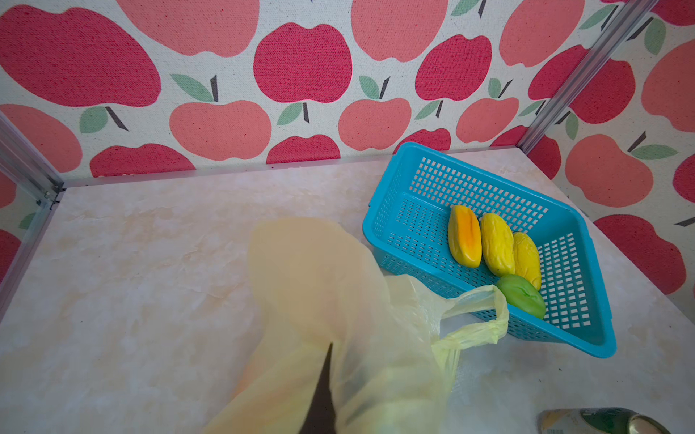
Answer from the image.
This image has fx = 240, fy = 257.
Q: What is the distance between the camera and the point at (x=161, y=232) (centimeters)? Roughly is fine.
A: ~43 cm.
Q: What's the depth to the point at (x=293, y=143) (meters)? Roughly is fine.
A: ~0.57 m.
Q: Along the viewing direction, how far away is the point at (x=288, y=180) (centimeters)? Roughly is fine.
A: ~54 cm.
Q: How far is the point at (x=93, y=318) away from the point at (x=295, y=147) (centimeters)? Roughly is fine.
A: ~44 cm.
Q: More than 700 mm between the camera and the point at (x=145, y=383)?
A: No.
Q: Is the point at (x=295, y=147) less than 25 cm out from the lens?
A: No.
